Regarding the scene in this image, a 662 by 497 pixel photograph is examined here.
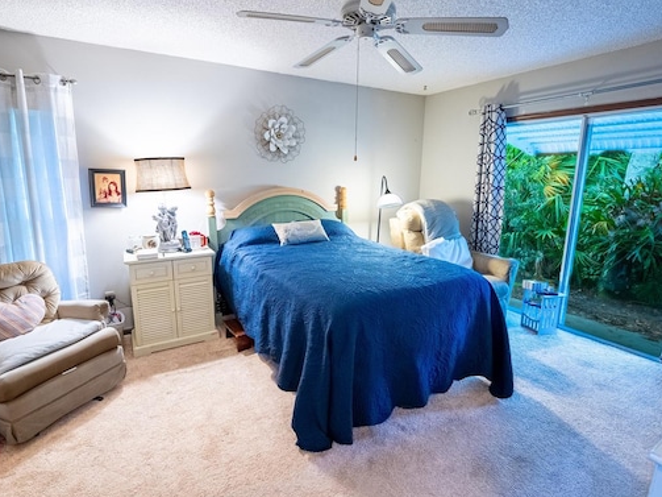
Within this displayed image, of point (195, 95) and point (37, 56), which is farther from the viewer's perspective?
point (195, 95)

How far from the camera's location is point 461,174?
14.5 ft

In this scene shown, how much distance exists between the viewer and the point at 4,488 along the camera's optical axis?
163 cm

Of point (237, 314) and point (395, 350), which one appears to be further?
point (237, 314)

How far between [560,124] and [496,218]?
3.49 ft

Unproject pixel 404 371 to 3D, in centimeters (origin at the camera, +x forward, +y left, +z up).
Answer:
(214, -43, -72)

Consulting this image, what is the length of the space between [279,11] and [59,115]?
1880mm

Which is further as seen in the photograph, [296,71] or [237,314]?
[296,71]

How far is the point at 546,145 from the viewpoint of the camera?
147 inches

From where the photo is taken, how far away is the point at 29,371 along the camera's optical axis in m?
1.83

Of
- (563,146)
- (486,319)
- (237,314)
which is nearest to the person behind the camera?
(486,319)

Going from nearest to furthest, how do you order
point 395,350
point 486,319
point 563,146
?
point 395,350
point 486,319
point 563,146

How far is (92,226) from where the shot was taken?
2972 millimetres

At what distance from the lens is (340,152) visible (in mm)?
4212

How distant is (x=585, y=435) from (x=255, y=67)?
383 cm

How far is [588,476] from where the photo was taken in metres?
1.90

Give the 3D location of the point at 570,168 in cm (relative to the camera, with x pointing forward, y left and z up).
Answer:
(355, -230, 78)

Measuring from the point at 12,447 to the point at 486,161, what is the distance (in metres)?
4.51

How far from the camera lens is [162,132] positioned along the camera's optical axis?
313 centimetres

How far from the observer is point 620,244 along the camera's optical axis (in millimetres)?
3382

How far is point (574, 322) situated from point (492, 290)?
186 cm

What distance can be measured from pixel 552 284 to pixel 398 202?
1.77m

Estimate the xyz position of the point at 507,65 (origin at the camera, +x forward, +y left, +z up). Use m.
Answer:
(3.43, -1.67, 1.75)
